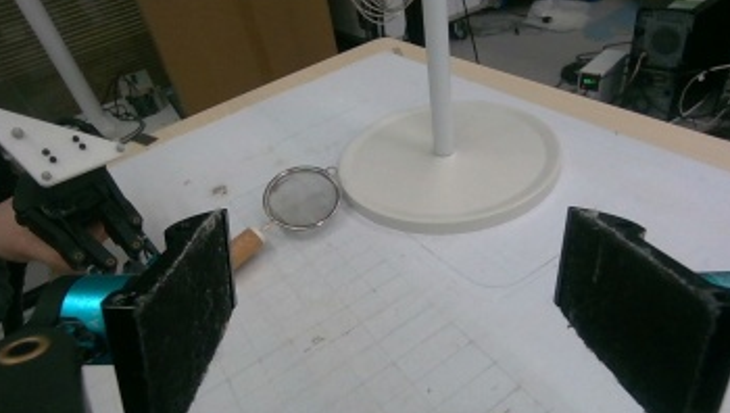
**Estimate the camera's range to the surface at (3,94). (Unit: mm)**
2118 mm

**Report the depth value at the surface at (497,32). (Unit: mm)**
2419 mm

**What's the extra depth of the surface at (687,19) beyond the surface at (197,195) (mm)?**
852 mm

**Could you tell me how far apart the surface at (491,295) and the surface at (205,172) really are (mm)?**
351 mm

